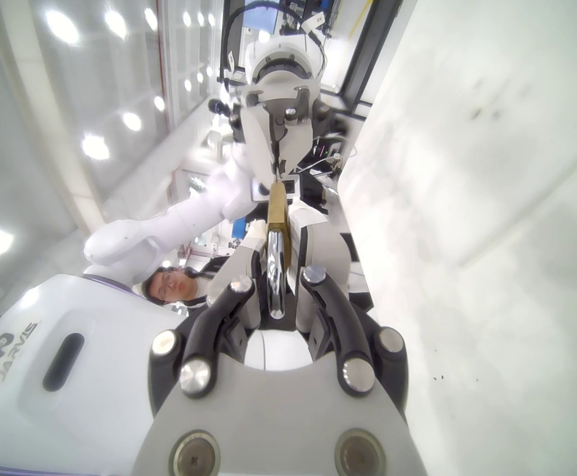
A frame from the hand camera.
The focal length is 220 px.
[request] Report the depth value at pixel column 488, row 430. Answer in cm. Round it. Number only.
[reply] 14
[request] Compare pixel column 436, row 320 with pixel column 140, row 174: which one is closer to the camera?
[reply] pixel column 436, row 320
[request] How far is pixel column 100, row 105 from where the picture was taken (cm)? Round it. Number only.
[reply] 348
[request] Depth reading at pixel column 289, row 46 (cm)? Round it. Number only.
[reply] 23
